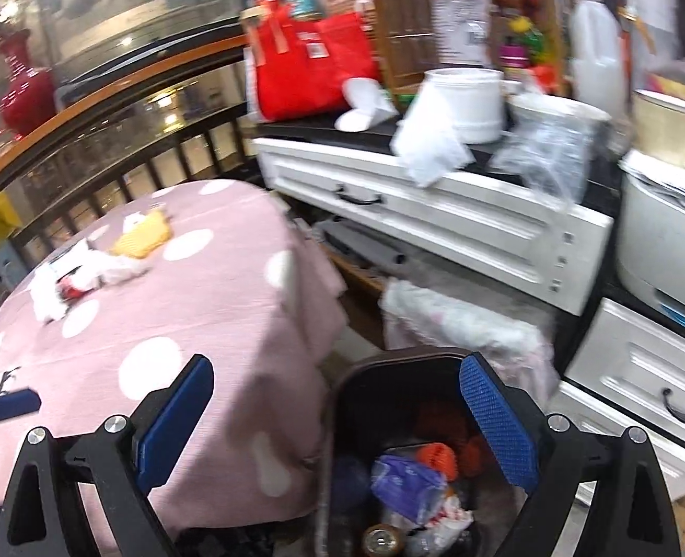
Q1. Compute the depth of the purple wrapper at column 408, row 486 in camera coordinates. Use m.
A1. Roughly 0.463m.

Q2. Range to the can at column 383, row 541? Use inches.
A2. 14.0in.

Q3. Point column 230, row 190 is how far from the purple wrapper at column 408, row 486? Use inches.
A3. roughly 23.5in

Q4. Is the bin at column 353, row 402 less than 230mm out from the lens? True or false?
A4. false

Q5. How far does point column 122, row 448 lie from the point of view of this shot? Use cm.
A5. Looks like 5.8cm.

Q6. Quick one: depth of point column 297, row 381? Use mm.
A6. Roughly 276mm.

